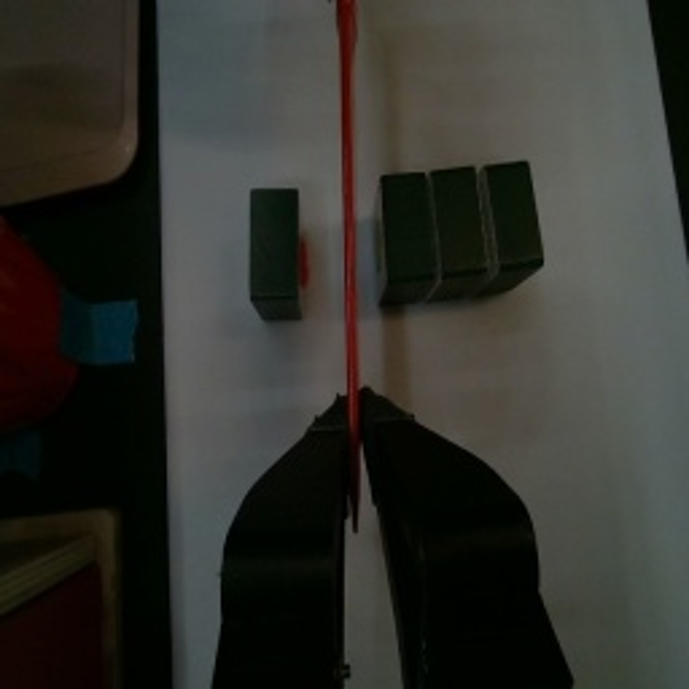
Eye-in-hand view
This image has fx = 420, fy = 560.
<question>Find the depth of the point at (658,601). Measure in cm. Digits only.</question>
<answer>17.0</answer>
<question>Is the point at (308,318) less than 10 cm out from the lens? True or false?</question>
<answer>False</answer>
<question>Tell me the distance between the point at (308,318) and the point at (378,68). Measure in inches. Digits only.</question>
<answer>4.0</answer>
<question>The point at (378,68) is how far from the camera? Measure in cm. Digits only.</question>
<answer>20.7</answer>
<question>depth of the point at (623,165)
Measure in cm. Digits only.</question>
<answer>19.6</answer>
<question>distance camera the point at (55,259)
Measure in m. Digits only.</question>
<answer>0.197</answer>
